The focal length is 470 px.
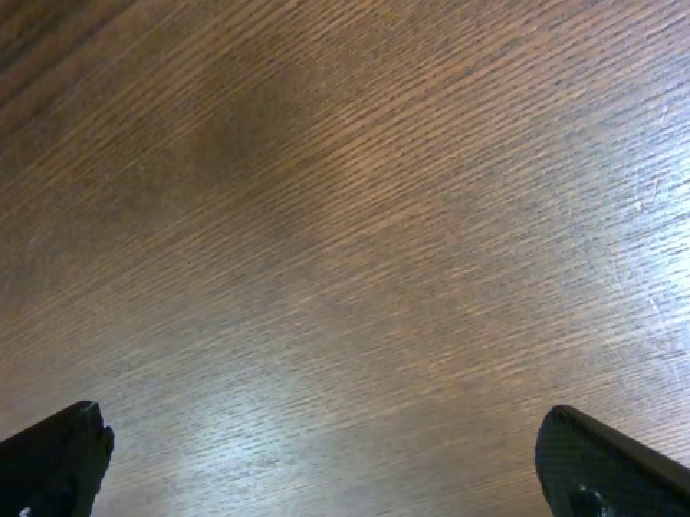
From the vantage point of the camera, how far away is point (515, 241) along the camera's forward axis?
6.55 inches

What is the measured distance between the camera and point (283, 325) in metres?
0.195

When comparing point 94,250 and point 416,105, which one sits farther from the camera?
point 94,250

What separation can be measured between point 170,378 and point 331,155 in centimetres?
13.2

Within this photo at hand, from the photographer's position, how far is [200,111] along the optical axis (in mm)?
165

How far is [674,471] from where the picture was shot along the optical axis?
0.222 ft

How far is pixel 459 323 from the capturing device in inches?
7.16

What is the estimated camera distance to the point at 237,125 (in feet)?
0.543

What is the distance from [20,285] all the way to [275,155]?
0.142m

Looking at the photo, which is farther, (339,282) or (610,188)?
(339,282)

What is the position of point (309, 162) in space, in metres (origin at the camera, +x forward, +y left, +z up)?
(0.167, 0.013, 0.034)

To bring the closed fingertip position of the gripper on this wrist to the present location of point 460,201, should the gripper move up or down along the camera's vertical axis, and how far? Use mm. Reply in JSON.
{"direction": "up", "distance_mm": 54}

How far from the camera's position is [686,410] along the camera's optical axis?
18.1 centimetres

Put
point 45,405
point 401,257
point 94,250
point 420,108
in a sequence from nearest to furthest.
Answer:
point 420,108 < point 401,257 < point 94,250 < point 45,405

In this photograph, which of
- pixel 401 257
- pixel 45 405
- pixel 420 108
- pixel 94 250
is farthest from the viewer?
pixel 45 405

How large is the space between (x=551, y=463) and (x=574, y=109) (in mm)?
107

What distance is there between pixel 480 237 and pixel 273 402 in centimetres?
11.7

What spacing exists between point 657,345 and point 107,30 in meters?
0.227

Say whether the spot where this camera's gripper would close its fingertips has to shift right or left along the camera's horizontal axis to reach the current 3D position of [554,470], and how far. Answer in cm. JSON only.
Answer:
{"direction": "right", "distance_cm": 4.5}

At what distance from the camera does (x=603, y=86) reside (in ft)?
0.473

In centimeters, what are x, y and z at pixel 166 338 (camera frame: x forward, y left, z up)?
(20.7, 8.1, -3.6)

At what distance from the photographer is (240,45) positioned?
0.155m

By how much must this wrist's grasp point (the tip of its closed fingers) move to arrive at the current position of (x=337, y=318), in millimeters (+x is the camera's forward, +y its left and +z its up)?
(95, -2, 10)

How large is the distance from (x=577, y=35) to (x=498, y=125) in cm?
3.3

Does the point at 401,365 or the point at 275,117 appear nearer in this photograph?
the point at 275,117

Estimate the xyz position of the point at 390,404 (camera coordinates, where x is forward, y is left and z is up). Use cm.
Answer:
(20.1, -1.9, -6.3)

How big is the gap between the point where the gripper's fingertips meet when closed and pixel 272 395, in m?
0.122
